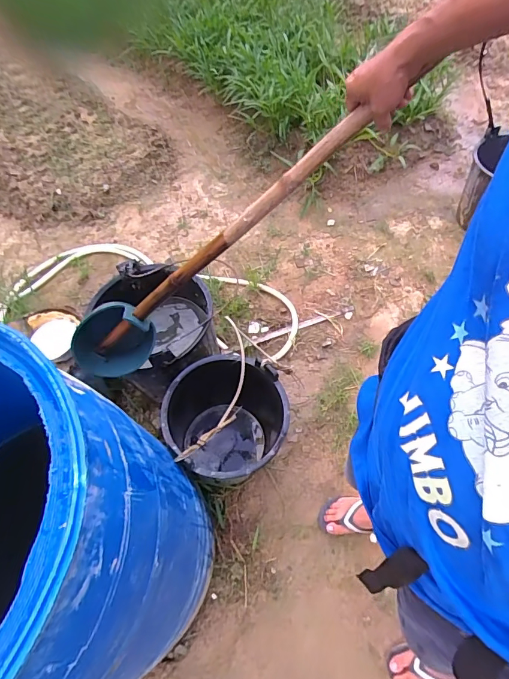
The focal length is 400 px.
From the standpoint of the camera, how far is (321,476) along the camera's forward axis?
1291 millimetres

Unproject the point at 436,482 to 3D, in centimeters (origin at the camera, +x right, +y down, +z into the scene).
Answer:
(12.9, 10.0, 28.1)

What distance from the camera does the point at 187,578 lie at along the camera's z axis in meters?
0.883

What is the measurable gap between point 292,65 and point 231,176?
63.2cm

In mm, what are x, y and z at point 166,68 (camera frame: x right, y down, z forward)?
(-531, -1657, 2347)

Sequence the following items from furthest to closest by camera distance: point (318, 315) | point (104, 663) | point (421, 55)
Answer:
point (318, 315)
point (104, 663)
point (421, 55)

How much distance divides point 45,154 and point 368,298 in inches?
71.32

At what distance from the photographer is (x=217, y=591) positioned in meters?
1.144

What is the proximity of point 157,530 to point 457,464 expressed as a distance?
0.565 m

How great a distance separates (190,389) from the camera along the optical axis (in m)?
1.388

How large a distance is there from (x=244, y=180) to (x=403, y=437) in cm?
195.0

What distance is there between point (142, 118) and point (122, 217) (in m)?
0.758

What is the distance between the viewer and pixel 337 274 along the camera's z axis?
5.495 feet

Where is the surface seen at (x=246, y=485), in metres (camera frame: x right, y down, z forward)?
(-0.024, 0.449, 1.269)

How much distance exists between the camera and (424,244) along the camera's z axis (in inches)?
67.46

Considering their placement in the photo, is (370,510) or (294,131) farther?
(294,131)

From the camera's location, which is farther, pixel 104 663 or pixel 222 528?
pixel 222 528

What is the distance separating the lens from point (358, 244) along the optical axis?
5.733 ft

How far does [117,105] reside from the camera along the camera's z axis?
2.321 meters

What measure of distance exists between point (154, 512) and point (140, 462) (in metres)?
0.085

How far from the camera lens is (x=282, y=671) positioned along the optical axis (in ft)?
3.559

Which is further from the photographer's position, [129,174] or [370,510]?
[129,174]

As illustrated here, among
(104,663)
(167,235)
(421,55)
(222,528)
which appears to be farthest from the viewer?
(167,235)
